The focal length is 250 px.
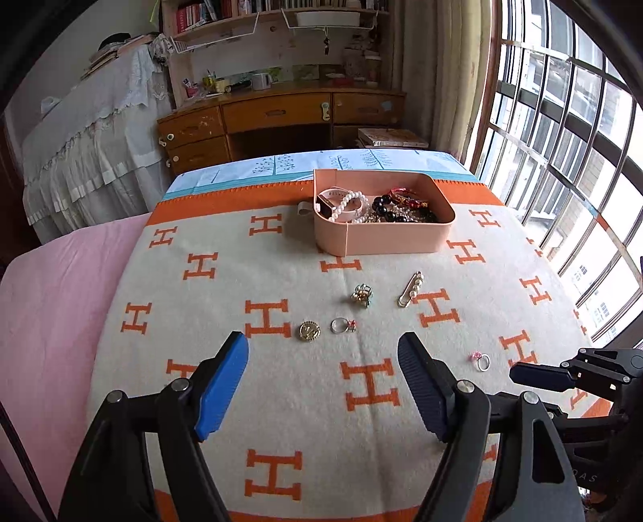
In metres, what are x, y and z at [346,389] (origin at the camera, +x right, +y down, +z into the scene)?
(0.022, 0.099, 0.192)

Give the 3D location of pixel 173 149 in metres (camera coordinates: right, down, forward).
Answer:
(-0.735, -0.617, 0.969)

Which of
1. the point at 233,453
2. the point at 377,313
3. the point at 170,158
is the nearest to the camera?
the point at 233,453

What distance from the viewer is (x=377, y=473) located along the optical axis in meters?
0.14

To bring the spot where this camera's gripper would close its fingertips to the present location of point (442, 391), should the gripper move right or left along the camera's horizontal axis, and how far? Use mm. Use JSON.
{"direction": "right", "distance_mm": 42}

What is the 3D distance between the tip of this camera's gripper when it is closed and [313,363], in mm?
91

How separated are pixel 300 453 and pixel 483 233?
0.37 metres

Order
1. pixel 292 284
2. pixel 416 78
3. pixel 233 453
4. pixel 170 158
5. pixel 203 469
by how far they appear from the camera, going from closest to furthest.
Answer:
1. pixel 203 469
2. pixel 233 453
3. pixel 292 284
4. pixel 416 78
5. pixel 170 158

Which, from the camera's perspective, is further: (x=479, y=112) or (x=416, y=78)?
(x=416, y=78)

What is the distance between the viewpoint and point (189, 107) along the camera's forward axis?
0.88 metres

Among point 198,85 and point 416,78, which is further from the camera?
point 198,85

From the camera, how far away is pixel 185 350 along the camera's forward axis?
0.709 feet

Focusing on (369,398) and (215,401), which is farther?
(369,398)

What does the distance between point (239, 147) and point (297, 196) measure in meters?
0.98

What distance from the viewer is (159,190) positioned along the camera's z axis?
1085 millimetres

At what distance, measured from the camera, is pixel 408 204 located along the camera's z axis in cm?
31.1

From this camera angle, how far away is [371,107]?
36.35 inches

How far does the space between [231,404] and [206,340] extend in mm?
72

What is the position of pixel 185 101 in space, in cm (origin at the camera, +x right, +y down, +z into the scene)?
(-77.4, -98.8, 101.4)

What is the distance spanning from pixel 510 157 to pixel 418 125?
1.417 ft

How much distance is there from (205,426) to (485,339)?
0.844ft

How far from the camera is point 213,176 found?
0.45m

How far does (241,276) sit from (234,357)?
0.19 meters

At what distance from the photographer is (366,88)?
34.48 inches

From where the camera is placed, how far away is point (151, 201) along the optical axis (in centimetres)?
106.0

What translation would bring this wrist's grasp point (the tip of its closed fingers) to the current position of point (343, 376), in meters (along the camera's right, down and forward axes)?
(0.021, 0.055, 0.069)

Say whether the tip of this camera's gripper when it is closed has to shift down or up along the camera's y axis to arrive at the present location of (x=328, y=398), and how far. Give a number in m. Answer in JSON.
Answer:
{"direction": "down", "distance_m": 0.071}
